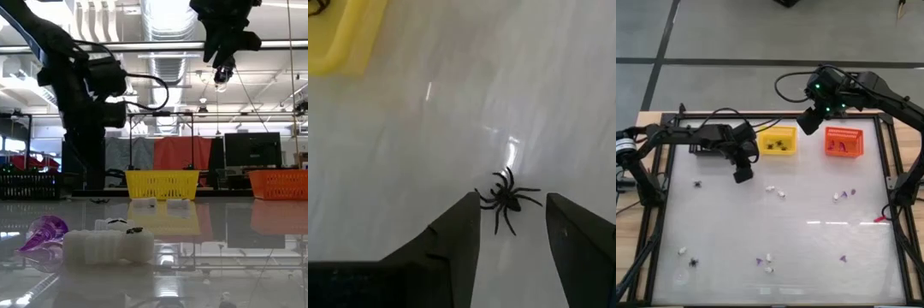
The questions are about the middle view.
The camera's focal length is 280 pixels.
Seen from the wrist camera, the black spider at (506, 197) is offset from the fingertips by 0.001 m left.
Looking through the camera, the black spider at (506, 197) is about 0.146 m away.
